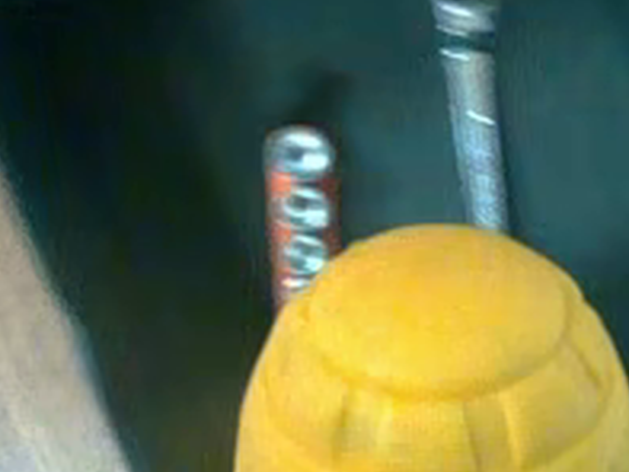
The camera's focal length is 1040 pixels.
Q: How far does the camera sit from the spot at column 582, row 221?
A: 338 millimeters
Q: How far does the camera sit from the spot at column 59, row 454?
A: 360 millimeters
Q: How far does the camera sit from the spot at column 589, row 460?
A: 75 millimeters
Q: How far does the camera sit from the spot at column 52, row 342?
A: 353 millimeters
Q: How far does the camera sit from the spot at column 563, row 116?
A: 333 millimeters
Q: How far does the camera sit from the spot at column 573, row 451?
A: 75 millimeters
